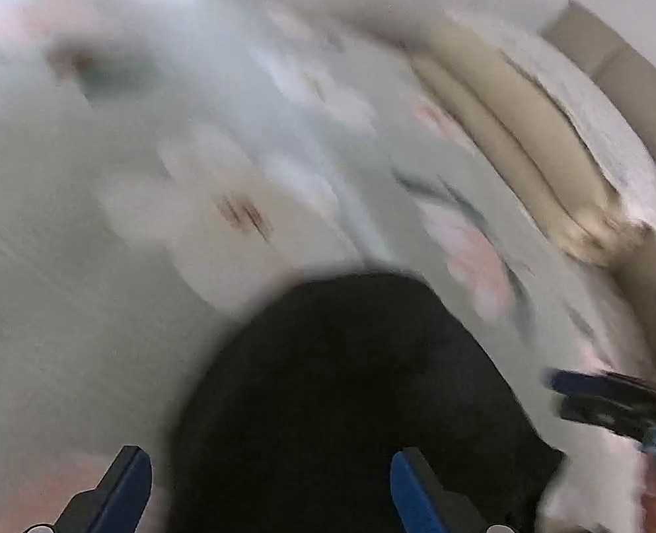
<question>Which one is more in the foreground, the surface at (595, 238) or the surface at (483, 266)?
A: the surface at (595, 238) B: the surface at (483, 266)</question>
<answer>B: the surface at (483, 266)</answer>
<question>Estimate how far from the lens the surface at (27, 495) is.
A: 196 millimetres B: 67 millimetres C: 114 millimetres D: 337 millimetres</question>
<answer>C: 114 millimetres</answer>
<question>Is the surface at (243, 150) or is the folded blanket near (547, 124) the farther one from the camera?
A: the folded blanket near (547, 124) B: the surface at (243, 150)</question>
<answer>A: the folded blanket near (547, 124)</answer>
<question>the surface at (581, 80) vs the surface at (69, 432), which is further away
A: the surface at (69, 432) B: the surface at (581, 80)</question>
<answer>B: the surface at (581, 80)</answer>
